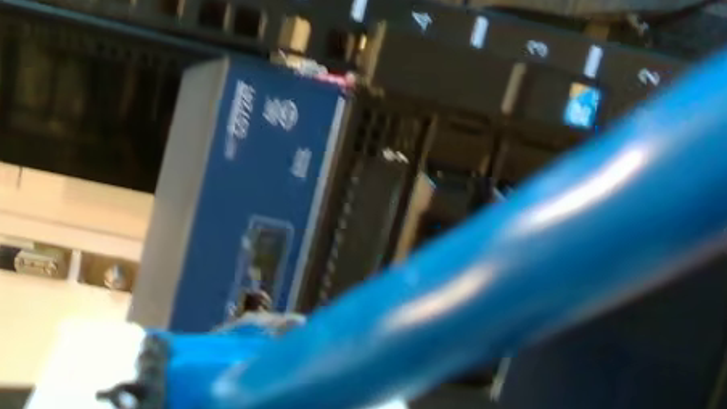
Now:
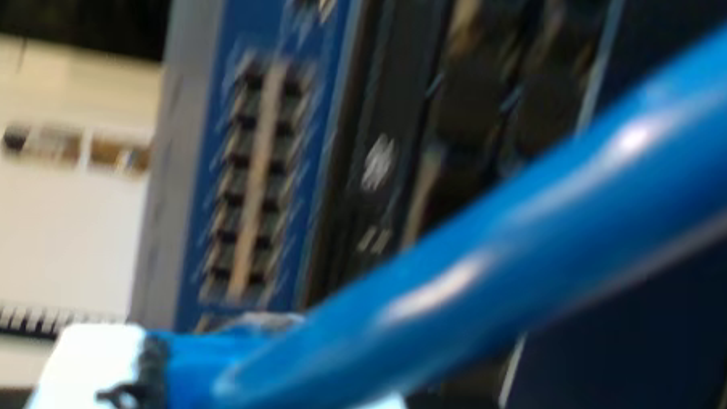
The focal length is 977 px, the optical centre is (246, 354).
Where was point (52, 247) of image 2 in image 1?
[37, 356]
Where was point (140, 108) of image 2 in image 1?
[131, 228]
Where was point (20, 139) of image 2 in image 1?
[13, 249]
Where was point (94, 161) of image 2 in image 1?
[84, 275]
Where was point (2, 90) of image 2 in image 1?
out of view
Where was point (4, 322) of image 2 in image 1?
out of view
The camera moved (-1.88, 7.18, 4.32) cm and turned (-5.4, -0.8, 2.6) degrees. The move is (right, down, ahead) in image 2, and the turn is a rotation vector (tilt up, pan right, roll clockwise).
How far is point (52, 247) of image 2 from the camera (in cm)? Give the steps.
Same point in image 1: (37, 356)
Lens distortion: small
Without the rotation = (37, 356) rotated by (5.4, 0.8, -2.6) degrees = (49, 273)
Shift in y = 273 - 247 = 26 px
Pixels from centre = 273 - 354 = -81 px
Depth = (focal length · move down - pixels from centre · move ahead) / shift = (977 · 7.18 - (-81) · 4.32) / 26 = (7014.86 - (-349.92)) / 26 = 7364.78 / 26 = 283.3 cm
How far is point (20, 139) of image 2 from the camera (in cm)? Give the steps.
Same point in image 1: (13, 249)
Lens distortion: small
Without the rotation = (13, 249) rotated by (5.4, 0.8, -2.6) degrees = (18, 166)
Shift in y = 166 - 139 = 27 px
Pixels from centre = 166 - 354 = -188 px
Depth = (focal length · move down - pixels from centre · move ahead) / shift = (977 · 7.18 - (-188) · 4.32) / 27 = (7014.86 - (-812.16)) / 27 = 7827.02 / 27 = 289.9 cm
